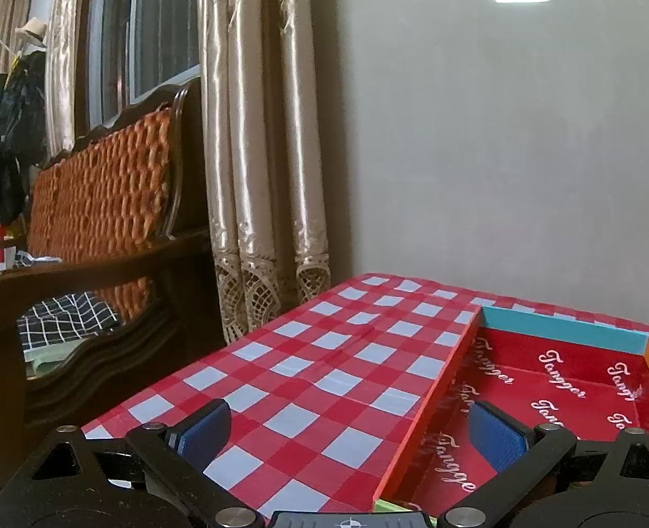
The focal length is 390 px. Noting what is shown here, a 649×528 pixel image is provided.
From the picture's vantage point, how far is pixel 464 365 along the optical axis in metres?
0.288

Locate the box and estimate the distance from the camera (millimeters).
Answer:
[566, 333], 290 millimeters

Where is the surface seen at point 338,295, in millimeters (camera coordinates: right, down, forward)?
(19, 42, 530)

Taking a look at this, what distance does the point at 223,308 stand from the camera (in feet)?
2.209

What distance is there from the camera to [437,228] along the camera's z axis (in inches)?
23.30

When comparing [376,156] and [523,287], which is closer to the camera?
[523,287]

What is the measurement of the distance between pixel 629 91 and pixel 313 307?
0.519 metres

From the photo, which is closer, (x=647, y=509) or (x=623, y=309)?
(x=647, y=509)

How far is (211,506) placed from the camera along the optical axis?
0.060 metres

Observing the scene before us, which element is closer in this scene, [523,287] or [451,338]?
[451,338]

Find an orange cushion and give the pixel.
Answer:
[89,220]

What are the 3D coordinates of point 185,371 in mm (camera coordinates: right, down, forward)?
(-137, 102, 359)

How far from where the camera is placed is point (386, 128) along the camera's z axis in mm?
604

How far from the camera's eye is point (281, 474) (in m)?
0.226

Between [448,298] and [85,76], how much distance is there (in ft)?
6.125

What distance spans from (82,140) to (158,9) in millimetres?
575

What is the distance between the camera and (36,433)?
0.470 metres

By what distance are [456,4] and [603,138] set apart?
29.1cm

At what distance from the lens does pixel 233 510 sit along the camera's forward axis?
0.196 feet
